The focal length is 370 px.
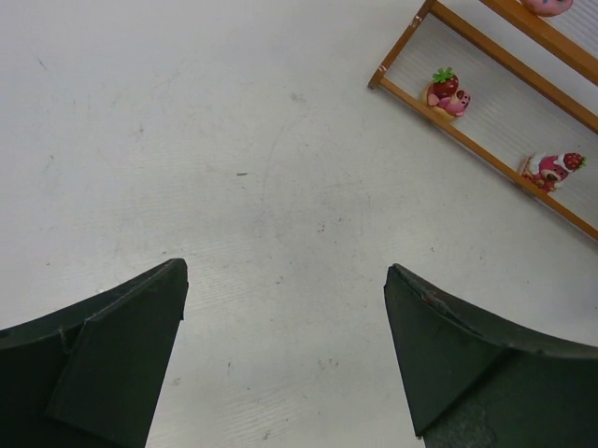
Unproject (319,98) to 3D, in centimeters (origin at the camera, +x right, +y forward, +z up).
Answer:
(2.8, 47.1, 16.7)

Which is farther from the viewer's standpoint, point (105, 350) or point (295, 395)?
point (295, 395)

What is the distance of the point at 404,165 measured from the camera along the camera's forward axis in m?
0.47

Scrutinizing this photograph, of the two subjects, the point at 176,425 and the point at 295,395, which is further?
the point at 295,395

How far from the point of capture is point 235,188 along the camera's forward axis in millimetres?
420

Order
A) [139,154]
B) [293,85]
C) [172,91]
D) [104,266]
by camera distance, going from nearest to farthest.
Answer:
1. [104,266]
2. [139,154]
3. [172,91]
4. [293,85]

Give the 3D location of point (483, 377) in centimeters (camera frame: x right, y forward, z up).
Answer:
(3.7, 7.1, -2.9)

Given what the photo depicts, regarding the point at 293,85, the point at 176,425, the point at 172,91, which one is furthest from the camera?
the point at 293,85

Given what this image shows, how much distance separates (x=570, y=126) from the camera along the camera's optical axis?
53.4cm

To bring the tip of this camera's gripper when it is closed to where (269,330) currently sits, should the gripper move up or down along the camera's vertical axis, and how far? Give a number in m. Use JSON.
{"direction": "down", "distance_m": 0.091}

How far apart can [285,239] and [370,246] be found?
0.334 ft

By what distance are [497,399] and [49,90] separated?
0.50 metres

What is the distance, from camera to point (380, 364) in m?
0.40

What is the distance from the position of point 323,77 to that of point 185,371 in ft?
1.28

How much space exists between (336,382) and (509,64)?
19.60 inches

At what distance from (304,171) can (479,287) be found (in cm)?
25.9

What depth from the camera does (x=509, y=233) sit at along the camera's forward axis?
478mm

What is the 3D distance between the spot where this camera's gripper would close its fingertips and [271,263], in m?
0.26

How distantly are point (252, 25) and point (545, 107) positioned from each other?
435 millimetres

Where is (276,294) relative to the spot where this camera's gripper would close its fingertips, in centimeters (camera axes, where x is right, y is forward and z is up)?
(-1.8, 25.0, -5.5)

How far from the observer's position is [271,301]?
39.6cm

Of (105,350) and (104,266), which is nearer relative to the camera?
(105,350)

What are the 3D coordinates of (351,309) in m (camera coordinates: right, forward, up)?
(0.061, 0.412, -0.091)

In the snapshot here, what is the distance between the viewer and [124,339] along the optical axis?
96 mm

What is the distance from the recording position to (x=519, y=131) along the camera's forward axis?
0.52 metres

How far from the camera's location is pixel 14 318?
0.34 metres

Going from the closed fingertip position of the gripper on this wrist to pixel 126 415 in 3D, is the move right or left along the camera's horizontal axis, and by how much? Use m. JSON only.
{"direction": "left", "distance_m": 0.041}
